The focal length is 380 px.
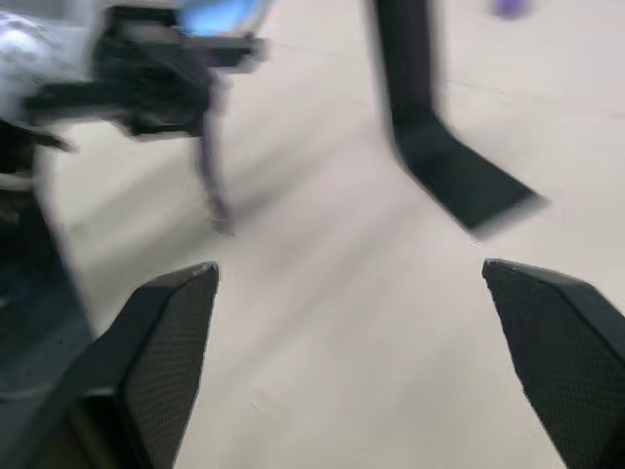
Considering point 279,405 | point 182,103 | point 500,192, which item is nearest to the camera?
point 182,103

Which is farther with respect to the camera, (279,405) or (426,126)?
(426,126)

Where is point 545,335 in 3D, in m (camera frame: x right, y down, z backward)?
(0.047, 0.020, -0.076)

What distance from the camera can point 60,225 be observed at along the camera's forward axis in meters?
0.432

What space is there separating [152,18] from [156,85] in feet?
0.176

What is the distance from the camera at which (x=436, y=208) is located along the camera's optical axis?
28.1cm

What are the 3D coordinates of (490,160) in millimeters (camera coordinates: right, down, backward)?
(140, -57, -294)

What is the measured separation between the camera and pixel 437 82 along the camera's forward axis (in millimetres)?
318

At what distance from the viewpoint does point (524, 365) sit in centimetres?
8.4

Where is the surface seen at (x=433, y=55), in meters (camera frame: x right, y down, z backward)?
(0.096, -0.140, -0.297)

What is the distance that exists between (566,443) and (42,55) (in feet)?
0.958

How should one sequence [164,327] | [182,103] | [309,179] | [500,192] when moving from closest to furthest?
1. [164,327]
2. [182,103]
3. [500,192]
4. [309,179]

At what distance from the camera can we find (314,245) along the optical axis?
0.291 meters

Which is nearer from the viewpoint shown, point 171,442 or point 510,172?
point 171,442

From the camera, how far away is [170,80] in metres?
0.160

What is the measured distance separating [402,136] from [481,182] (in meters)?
0.082

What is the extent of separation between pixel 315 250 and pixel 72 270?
251mm

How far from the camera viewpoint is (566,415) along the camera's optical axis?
0.229ft

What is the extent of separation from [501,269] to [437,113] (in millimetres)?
275

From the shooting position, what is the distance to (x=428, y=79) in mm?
305

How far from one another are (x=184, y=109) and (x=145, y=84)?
0.022 meters

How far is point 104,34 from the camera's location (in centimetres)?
17.9

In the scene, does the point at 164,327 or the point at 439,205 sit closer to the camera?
the point at 164,327
